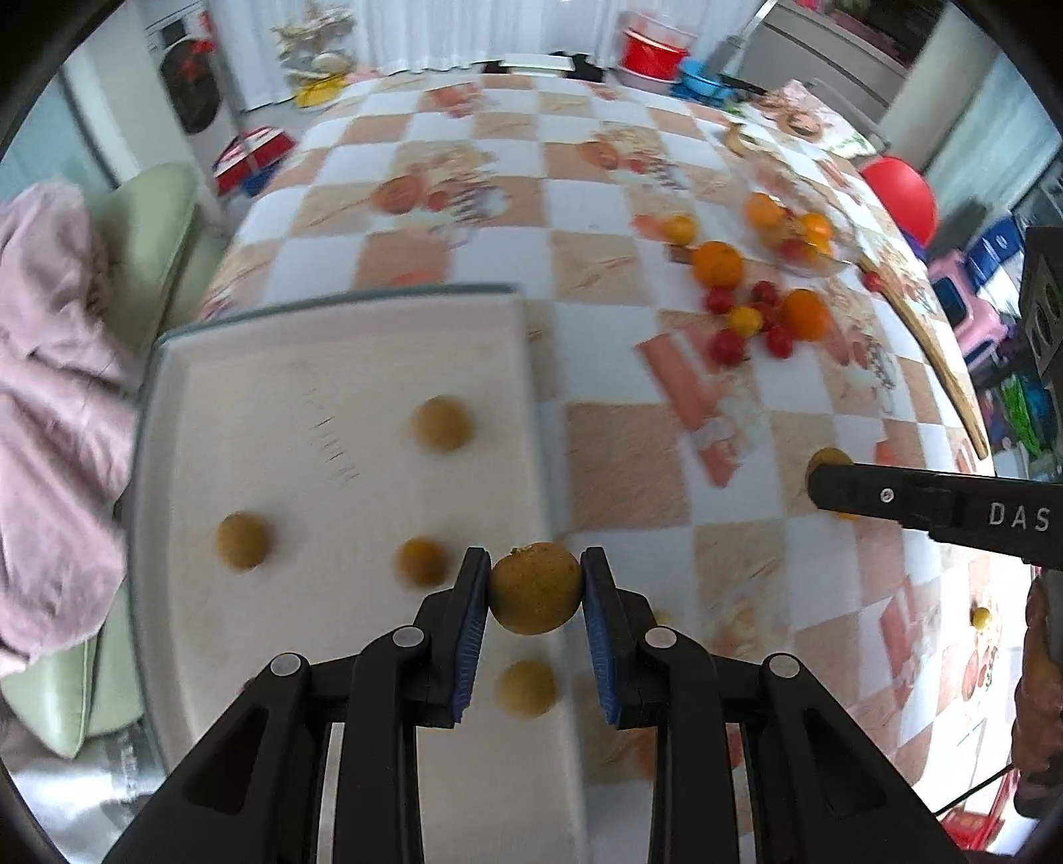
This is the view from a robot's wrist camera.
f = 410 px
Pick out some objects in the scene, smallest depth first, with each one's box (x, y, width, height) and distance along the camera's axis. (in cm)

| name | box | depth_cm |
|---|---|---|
| white rectangular tray | [130, 289, 456, 575] | 18.4 |
| red cherry tomato | [709, 329, 37, 37] | 21.4 |
| orange fruit | [781, 288, 50, 54] | 22.1 |
| red cherry tomato | [765, 325, 28, 34] | 22.3 |
| orange fruit | [692, 241, 52, 49] | 22.4 |
| red cherry tomato | [704, 288, 30, 28] | 22.7 |
| clear glass bowl | [739, 150, 121, 127] | 23.1 |
| red cherry tomato | [751, 280, 30, 25] | 23.2 |
| orange fruit | [662, 214, 35, 33] | 24.3 |
| orange fruit | [744, 192, 41, 38] | 24.8 |
| orange fruit | [800, 212, 32, 36] | 25.1 |

